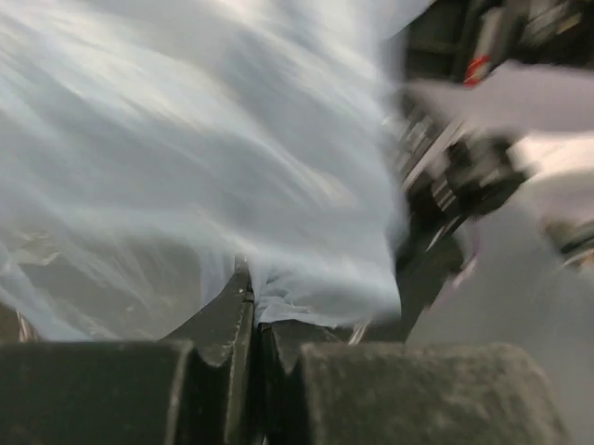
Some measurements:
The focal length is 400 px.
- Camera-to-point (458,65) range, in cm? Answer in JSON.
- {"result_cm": 31.0}
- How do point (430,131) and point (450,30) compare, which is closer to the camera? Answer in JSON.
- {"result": "point (450,30)"}
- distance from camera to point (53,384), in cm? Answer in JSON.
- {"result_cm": 3.0}
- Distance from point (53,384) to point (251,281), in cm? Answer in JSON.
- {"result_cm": 9.7}
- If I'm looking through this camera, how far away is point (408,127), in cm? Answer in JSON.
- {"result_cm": 66.7}
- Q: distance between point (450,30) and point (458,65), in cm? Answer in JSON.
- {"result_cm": 2.6}
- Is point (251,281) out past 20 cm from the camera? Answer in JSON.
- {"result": false}
